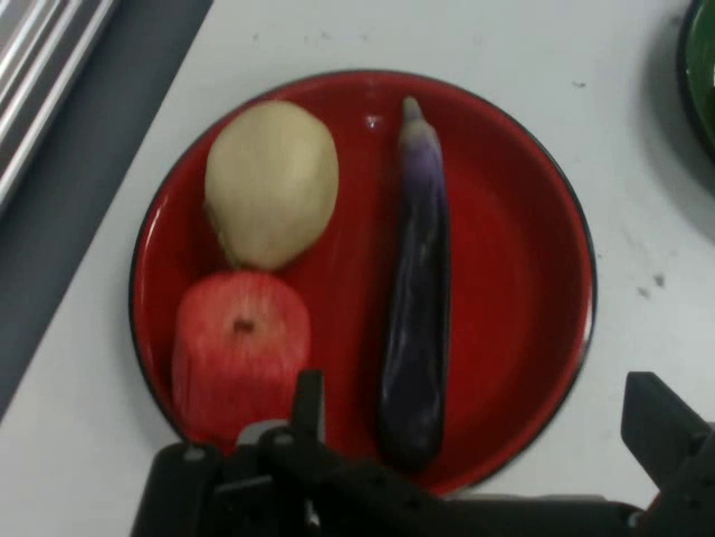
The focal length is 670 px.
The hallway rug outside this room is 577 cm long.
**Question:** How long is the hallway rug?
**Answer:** 577 cm

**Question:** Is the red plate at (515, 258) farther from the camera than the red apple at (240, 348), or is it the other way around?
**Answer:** the red plate

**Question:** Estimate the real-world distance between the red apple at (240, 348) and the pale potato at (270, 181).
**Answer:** 8.9 centimeters

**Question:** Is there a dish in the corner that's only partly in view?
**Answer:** Yes, at the top right.

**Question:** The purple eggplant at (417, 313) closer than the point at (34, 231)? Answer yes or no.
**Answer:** yes

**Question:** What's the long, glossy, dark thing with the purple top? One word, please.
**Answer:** Eggplant

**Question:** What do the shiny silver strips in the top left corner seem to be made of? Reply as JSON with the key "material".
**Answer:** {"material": "metal"}

